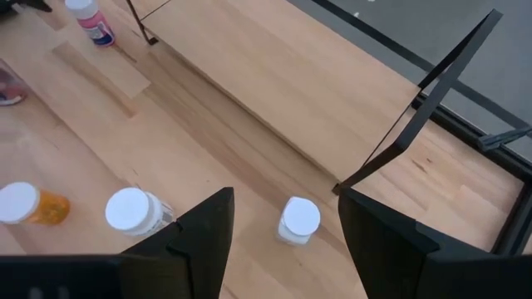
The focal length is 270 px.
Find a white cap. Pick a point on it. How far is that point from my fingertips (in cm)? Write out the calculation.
Where the fingertips would meet: at (289, 197), depth ≈ 10.9 cm
White cap: at (19, 193), depth ≈ 30.2 cm
Ahead = object depth - fingertip depth = 30.2 - 10.9 = 19.3 cm
Right of the fingertips ≈ -28.6 cm
Down from the fingertips ≈ 3.0 cm
Distance = √(ahead² + right² + down²) = √(19.3² + (-28.6)² + 3.0²) = 34.6 cm
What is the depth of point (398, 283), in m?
0.068
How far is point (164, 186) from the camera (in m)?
0.378
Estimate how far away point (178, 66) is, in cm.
45.4
